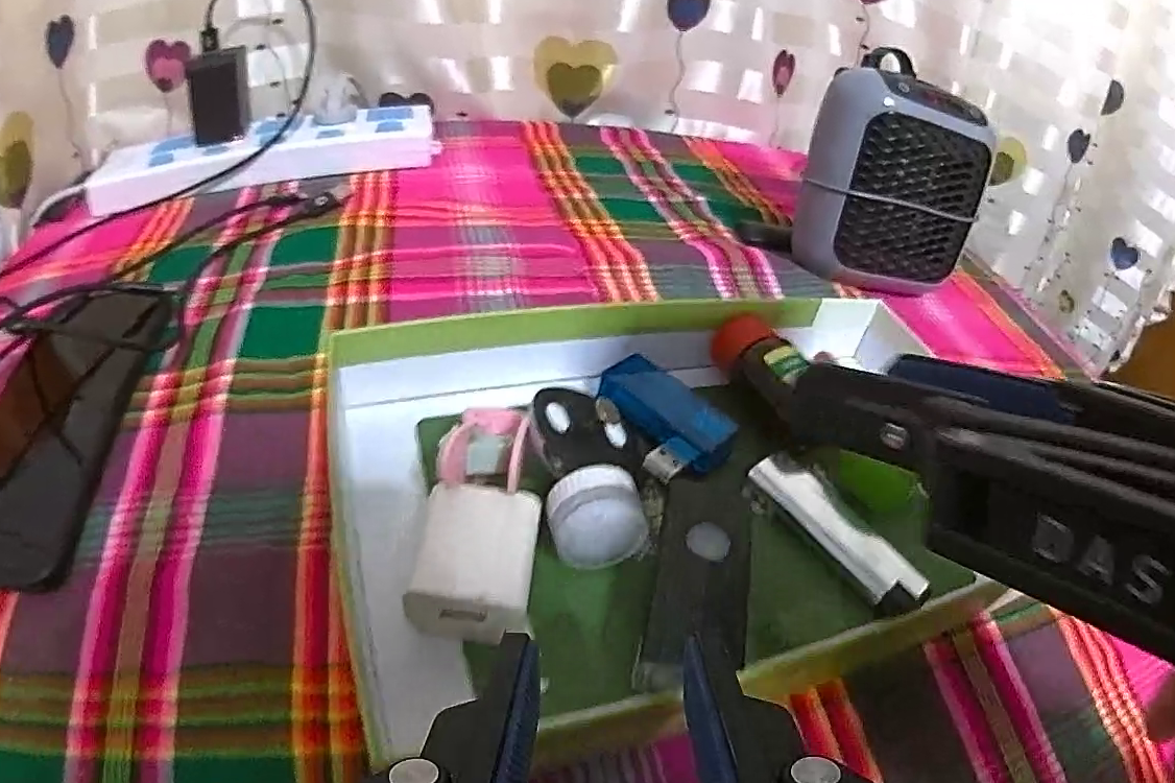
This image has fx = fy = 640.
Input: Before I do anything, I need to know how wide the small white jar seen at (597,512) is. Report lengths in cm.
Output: 2.7 centimetres
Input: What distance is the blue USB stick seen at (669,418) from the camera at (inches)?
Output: 8.7 inches
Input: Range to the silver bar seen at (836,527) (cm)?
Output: 20.8 centimetres
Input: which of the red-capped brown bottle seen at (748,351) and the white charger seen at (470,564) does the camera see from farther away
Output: the red-capped brown bottle
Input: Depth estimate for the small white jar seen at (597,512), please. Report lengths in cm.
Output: 18.0 centimetres
